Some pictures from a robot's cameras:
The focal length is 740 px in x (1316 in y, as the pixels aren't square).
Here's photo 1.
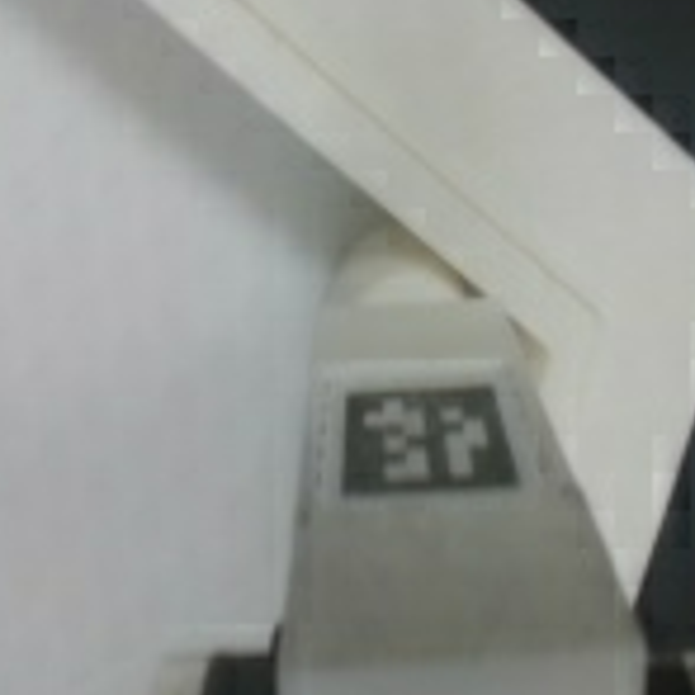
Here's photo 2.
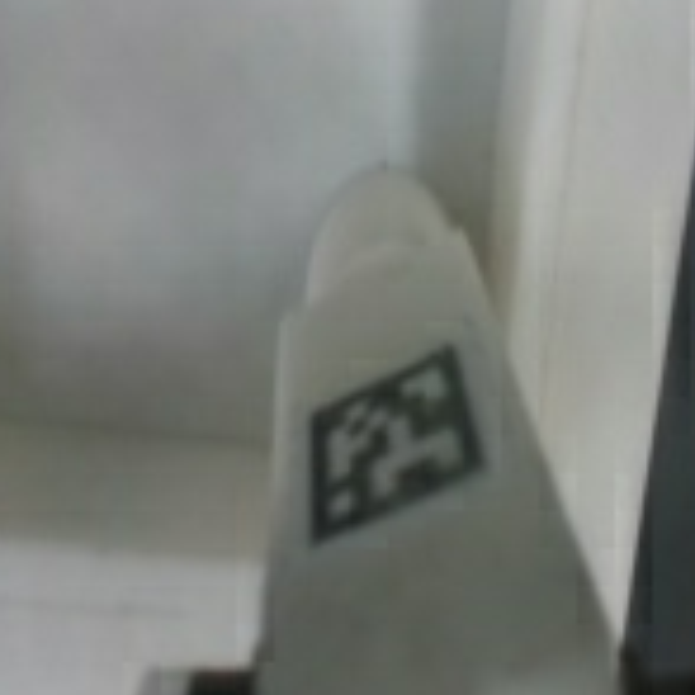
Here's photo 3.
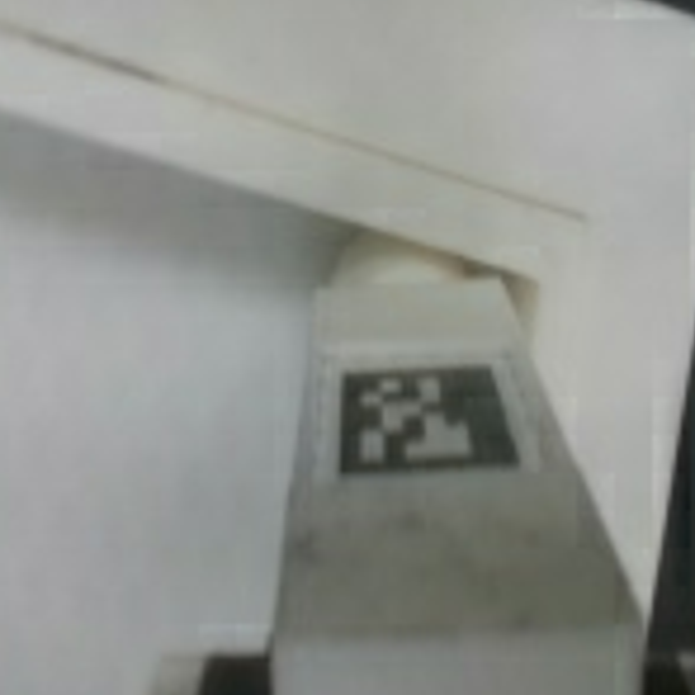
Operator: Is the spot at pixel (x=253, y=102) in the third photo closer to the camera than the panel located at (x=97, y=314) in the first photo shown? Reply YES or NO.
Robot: YES.
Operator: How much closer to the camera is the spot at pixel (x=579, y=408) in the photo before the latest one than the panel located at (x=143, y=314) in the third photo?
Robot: 0.9 in.
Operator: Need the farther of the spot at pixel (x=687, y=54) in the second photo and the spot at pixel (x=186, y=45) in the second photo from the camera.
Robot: The spot at pixel (x=186, y=45) in the second photo.
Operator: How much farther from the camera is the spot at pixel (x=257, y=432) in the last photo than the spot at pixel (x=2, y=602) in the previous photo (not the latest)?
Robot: 0.8 in.
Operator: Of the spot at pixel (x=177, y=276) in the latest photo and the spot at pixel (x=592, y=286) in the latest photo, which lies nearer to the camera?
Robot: The spot at pixel (x=592, y=286) in the latest photo.
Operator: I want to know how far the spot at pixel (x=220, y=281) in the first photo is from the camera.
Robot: Approx. 6.1 in.
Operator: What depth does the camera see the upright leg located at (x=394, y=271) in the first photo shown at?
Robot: Approx. 5.2 in.
